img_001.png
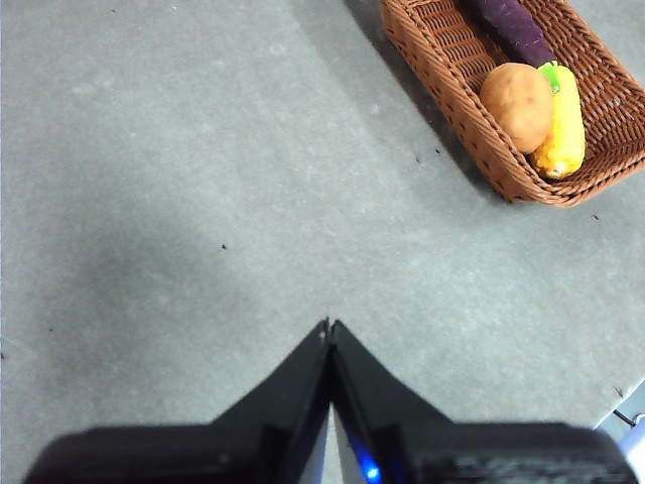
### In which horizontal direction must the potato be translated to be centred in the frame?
left

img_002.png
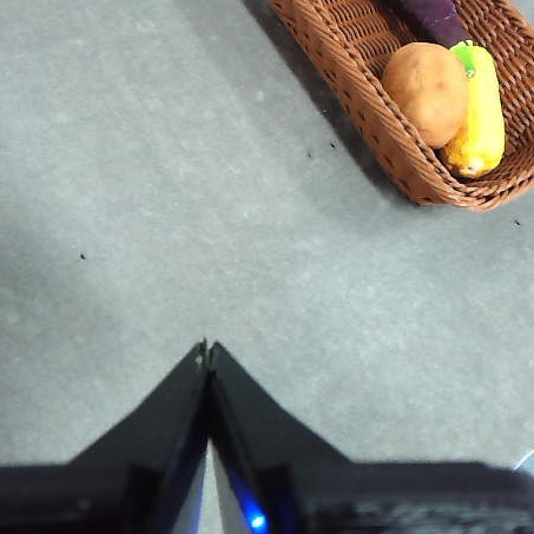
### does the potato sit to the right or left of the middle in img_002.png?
right

